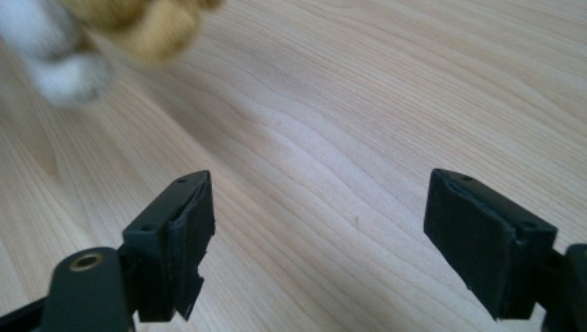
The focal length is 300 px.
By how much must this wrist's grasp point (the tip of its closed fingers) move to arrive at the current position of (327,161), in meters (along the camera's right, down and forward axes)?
(0.010, -0.009, 0.056)

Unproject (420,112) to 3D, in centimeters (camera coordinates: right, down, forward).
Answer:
(7.5, -3.1, 17.7)

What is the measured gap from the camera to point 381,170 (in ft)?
0.529

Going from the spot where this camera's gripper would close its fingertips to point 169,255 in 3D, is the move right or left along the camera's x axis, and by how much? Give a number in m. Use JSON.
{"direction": "left", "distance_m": 0.036}

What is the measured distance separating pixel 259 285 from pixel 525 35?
22.8 cm

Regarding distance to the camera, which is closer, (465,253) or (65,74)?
(465,253)

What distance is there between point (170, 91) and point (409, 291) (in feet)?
0.626

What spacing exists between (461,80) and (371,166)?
84mm

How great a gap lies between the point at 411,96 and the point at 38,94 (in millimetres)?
271

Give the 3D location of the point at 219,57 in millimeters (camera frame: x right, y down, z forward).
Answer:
(-55, -81, 224)

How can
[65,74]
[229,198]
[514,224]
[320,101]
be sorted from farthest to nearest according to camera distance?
[320,101] > [229,198] > [65,74] > [514,224]

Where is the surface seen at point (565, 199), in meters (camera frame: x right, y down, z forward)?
(0.129, 0.016, 0.142)

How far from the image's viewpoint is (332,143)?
0.569 ft

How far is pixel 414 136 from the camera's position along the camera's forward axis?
16.9 cm

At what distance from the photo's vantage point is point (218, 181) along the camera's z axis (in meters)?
0.170

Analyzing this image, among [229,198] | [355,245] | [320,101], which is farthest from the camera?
[320,101]

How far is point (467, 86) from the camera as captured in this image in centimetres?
18.2

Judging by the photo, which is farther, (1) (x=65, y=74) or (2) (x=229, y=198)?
(2) (x=229, y=198)

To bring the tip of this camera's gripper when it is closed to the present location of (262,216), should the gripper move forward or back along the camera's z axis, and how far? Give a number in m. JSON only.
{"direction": "forward", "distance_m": 0.043}

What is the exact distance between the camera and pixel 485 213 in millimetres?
70

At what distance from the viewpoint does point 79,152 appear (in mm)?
193

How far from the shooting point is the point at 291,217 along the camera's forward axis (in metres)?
0.154

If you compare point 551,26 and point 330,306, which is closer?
point 330,306

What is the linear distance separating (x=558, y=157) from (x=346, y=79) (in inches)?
4.79

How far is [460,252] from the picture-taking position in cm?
8.1

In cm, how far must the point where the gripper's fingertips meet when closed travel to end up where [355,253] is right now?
5.0

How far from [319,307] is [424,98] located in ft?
0.436
